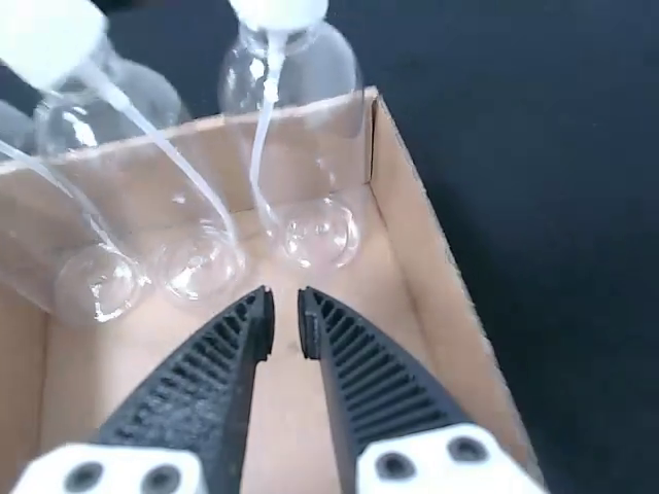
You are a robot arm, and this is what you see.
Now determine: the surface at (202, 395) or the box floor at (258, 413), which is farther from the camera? The box floor at (258, 413).
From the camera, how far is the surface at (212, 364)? 10 cm.
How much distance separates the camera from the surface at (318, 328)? 12 cm.
